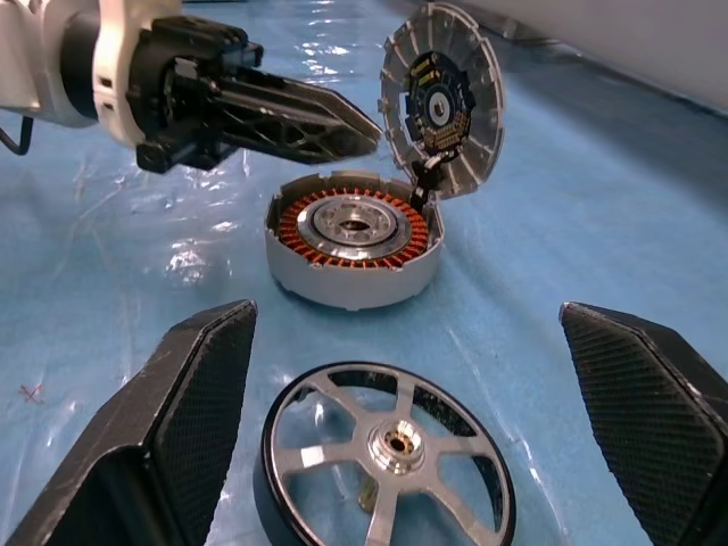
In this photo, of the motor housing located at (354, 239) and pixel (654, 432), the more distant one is the motor housing located at (354, 239).
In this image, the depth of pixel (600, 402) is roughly 3 inches.
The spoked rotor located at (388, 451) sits 5 inches from the camera.
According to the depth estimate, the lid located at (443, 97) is 9 inches from the camera.
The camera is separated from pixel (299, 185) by 10 inches.
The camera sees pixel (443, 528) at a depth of 6 inches.
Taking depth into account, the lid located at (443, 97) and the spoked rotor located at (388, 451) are 7 inches apart.
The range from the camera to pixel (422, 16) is 8 inches.
